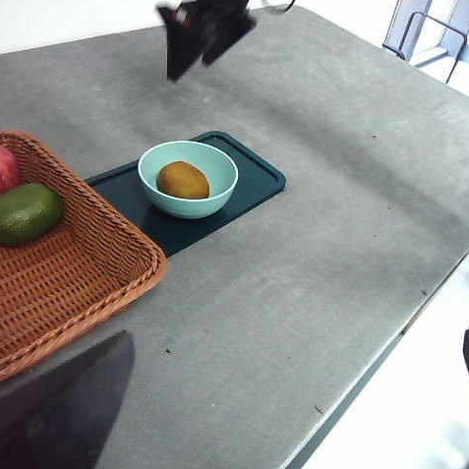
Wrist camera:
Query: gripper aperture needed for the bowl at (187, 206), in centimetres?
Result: 11.8
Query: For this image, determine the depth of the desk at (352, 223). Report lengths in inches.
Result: 25.1
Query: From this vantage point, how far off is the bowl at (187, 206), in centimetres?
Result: 53.9
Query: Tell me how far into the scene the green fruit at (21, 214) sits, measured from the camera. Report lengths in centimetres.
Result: 45.4
